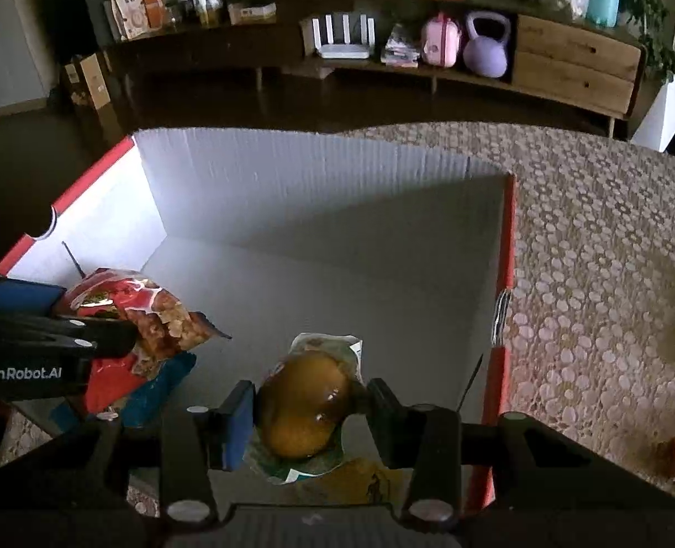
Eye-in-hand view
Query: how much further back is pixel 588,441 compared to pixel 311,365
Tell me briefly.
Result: Roughly 79 millimetres farther from the camera.
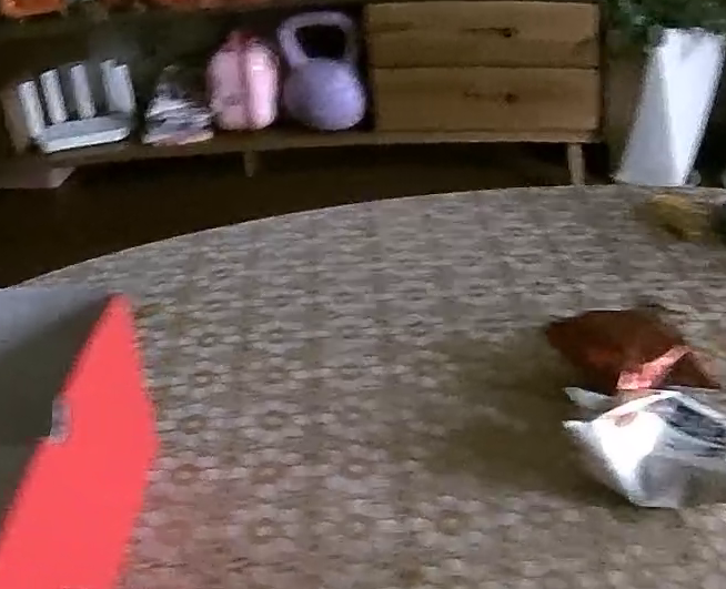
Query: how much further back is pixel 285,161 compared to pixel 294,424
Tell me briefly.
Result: Roughly 1583 millimetres farther from the camera.
